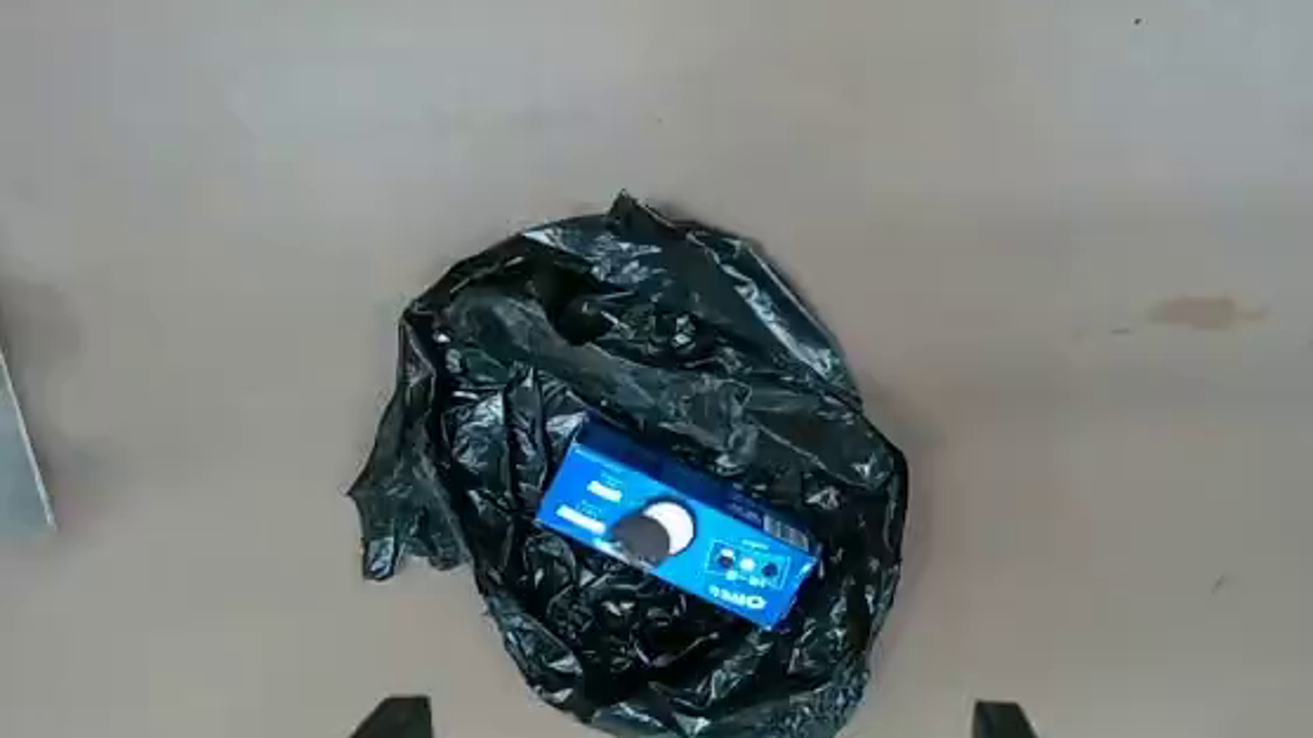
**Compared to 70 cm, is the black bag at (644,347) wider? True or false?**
false

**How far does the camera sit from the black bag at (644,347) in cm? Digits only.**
52.0

